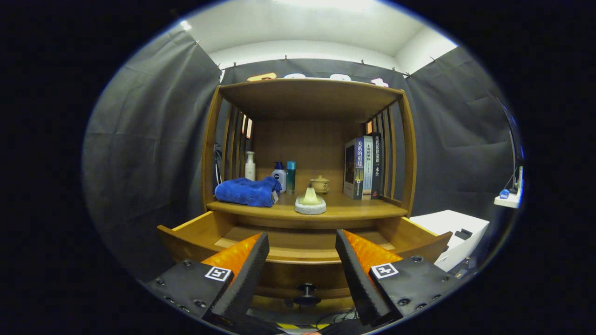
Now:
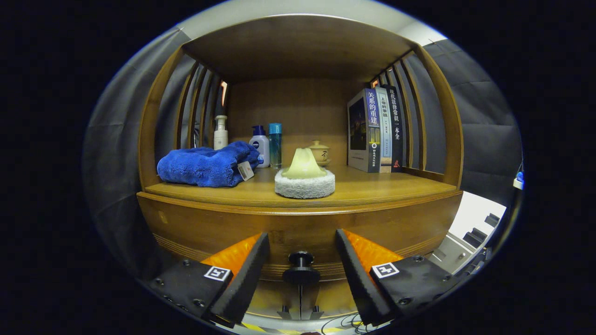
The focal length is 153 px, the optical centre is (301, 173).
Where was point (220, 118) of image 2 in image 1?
[249, 153]
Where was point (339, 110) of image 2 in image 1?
[339, 149]
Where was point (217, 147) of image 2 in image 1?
[248, 176]
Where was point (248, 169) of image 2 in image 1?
[275, 195]
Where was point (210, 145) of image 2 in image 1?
[243, 173]
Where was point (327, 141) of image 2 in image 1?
[328, 174]
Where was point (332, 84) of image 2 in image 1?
[334, 127]
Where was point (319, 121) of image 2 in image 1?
[323, 157]
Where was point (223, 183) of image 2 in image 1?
[265, 204]
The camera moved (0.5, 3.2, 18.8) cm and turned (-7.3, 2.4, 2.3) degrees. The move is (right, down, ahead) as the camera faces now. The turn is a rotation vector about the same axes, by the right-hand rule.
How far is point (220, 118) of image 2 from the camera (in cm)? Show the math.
In image 1: (249, 153)
Lens distortion: too large to triangulate
Depth by eye ~ 39.2 cm
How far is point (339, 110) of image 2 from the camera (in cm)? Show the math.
In image 1: (339, 149)
Lens distortion: too large to triangulate
Depth by eye ~ 48.9 cm
